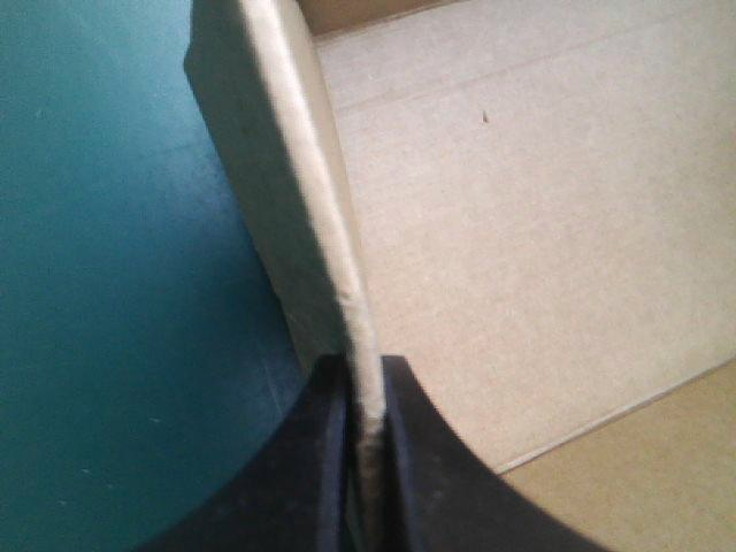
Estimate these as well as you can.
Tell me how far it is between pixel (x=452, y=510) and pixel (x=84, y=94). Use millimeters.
189
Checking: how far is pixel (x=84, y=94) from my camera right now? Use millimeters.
198
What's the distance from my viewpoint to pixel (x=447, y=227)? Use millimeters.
211
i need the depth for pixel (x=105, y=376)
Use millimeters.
206
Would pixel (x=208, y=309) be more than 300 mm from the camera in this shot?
no
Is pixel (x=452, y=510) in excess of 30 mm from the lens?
yes
